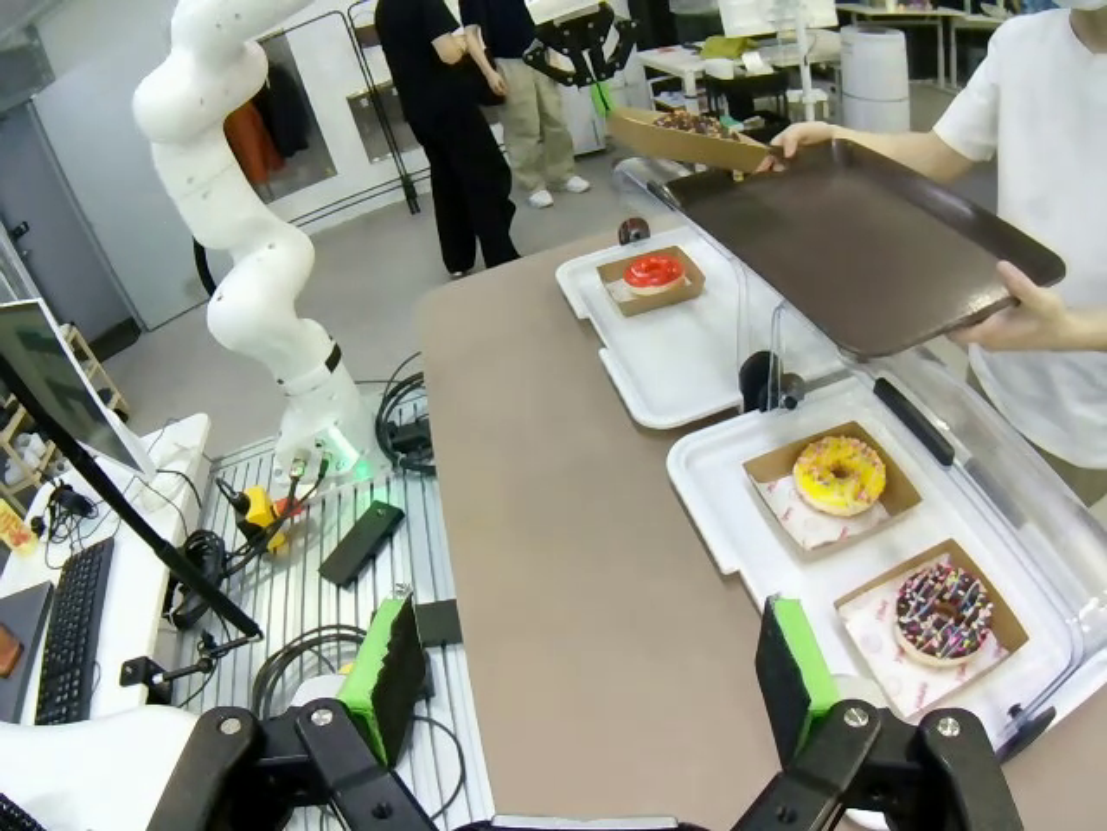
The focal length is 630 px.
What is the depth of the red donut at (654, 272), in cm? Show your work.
Actual span ≈ 9.2 cm
Opposite edges: (625, 274), (684, 274)
Span in pixels = 684 − 625 = 59 px
Distance = focal length × actual span ÷ span in pixels = 630 × 9.2 ÷ 59 = 98.2 cm
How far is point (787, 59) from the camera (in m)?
2.585
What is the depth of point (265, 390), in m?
2.705
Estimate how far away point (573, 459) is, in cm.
73.5
